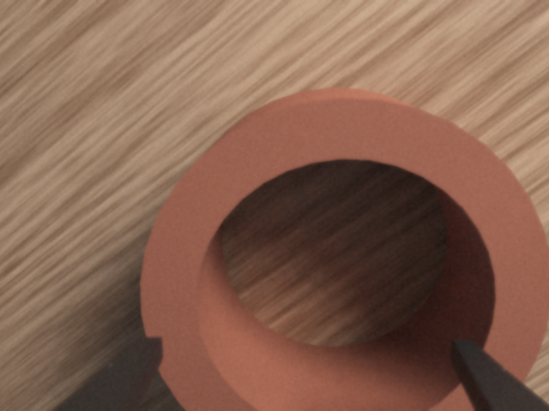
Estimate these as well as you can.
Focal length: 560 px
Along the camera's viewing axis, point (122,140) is 18.2 centimeters out.
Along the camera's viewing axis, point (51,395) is 20.7 centimeters out.
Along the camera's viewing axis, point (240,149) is 13.3 centimeters out.
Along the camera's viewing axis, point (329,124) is 13.0 centimeters out.
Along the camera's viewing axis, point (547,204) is 18.1 centimeters out.
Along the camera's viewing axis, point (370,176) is 18.2 centimeters out.
